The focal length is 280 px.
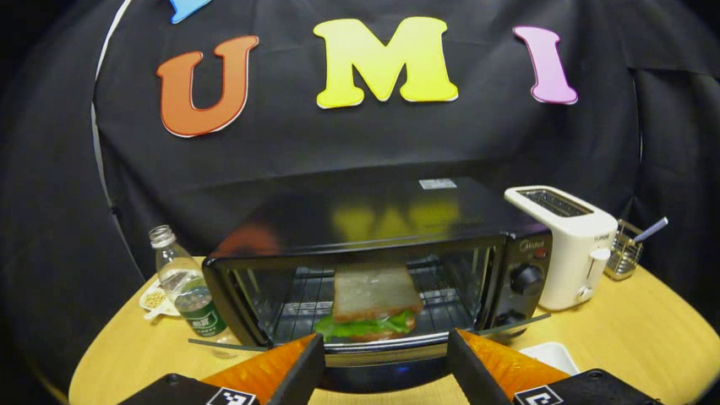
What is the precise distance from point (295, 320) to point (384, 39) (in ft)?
2.13

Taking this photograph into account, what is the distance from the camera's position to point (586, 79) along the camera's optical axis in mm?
482

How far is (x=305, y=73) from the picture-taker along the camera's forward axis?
1.773 ft

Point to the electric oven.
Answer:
[383, 265]

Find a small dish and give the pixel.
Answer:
(153, 299)

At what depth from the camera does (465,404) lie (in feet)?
0.62

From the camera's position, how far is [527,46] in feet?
1.59

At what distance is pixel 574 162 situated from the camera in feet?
1.83

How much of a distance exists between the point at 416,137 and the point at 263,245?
17.59 inches

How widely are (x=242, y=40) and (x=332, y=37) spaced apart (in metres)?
0.23

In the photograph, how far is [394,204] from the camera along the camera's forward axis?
0.950ft

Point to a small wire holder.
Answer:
(624,253)

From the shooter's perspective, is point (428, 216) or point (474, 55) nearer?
point (428, 216)

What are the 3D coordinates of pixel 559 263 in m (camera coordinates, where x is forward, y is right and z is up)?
(0.260, 0.244, -0.082)

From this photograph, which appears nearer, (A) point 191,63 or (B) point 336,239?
(B) point 336,239

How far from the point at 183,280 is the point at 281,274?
134 millimetres

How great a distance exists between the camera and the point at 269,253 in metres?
0.21

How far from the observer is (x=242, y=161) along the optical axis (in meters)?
0.58

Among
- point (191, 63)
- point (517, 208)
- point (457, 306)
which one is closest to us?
point (517, 208)

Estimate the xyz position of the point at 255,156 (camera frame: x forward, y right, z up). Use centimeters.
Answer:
(57.8, -23.9, 12.0)
